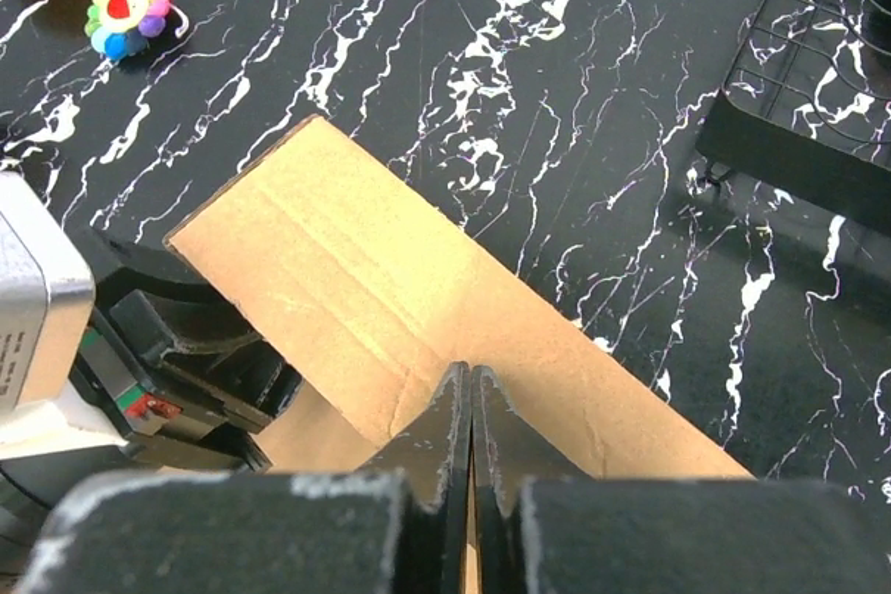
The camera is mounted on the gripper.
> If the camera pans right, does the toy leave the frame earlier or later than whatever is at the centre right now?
earlier
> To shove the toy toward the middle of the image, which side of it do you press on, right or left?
left
